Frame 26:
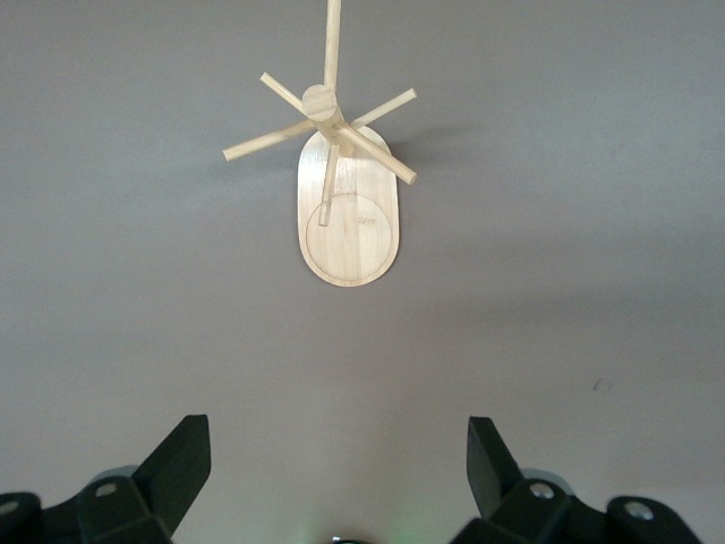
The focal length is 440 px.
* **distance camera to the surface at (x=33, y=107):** 58.2 centimetres
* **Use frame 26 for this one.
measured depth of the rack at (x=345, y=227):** 59.8 centimetres
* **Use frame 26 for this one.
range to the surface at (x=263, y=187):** 59.9 centimetres
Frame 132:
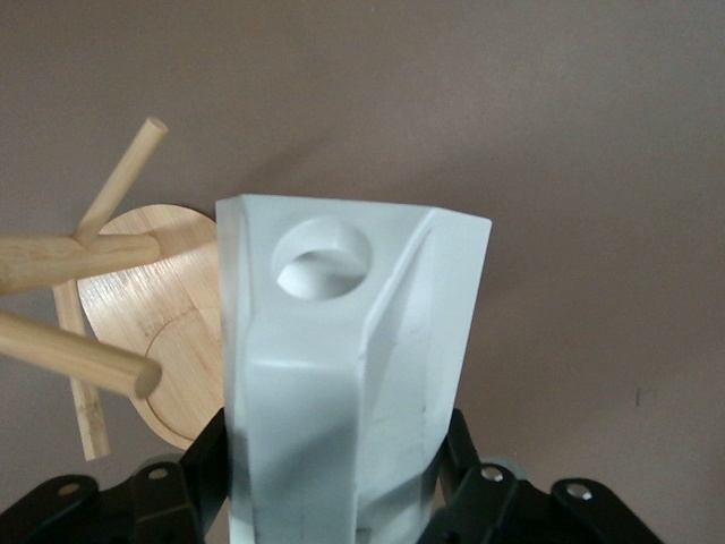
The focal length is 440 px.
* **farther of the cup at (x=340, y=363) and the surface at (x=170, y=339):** the surface at (x=170, y=339)
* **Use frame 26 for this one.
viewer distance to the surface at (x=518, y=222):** 60.2 centimetres
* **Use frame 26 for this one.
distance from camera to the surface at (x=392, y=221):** 59.6 centimetres
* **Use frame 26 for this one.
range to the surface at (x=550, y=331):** 62.8 centimetres
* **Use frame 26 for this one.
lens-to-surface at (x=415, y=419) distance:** 65.5 centimetres
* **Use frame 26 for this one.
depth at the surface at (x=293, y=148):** 58.9 centimetres
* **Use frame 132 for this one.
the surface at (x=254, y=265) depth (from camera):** 11.2 centimetres
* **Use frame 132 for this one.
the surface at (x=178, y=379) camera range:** 36.2 centimetres
